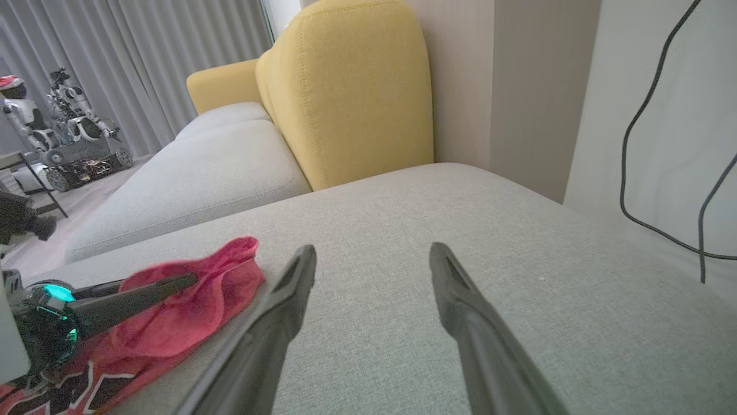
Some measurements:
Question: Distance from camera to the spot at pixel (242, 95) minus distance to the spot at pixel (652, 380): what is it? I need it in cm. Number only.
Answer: 240.0

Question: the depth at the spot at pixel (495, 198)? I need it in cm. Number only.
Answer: 39.2

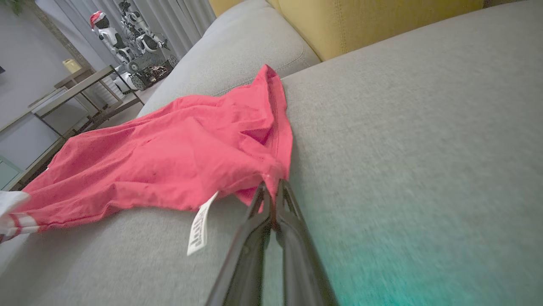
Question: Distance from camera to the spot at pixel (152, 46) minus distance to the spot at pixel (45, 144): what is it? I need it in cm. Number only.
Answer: 96.5

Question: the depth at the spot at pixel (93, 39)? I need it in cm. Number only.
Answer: 304.8

